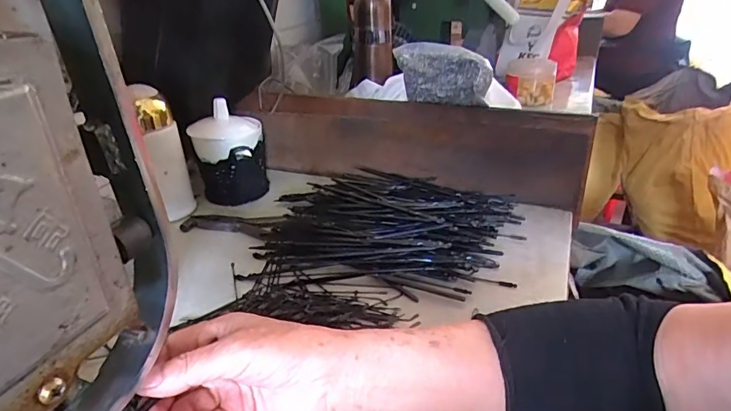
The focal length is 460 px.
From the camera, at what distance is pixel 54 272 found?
0.541 ft

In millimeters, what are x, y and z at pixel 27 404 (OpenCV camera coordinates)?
(-122, 72, 167)

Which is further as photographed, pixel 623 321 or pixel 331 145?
pixel 331 145

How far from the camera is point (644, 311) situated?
1.040 ft

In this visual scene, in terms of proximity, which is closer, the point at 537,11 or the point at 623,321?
the point at 623,321

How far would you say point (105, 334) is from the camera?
19.4 centimetres

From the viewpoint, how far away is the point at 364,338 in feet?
0.932

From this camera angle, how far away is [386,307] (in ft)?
1.393

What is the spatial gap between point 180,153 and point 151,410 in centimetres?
38.2

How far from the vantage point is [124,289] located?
0.199 metres

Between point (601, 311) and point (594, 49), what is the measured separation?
1.667m

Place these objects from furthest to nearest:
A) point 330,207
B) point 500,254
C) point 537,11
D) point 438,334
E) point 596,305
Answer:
point 537,11, point 330,207, point 500,254, point 596,305, point 438,334

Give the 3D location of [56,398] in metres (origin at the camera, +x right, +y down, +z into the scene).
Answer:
(-0.116, 0.072, 0.174)

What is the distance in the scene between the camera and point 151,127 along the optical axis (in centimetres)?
53.5

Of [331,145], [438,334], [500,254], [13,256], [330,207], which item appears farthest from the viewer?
[331,145]

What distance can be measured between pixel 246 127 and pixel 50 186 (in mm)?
447

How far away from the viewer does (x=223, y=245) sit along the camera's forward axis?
528 millimetres

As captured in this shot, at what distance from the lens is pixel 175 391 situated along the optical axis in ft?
0.837

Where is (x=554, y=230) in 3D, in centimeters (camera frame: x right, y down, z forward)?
(22.0, 2.9, 54.0)

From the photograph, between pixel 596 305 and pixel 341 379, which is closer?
pixel 341 379

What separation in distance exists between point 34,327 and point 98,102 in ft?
0.331

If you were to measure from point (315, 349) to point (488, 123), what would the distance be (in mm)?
407

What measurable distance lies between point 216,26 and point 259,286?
1.019 feet
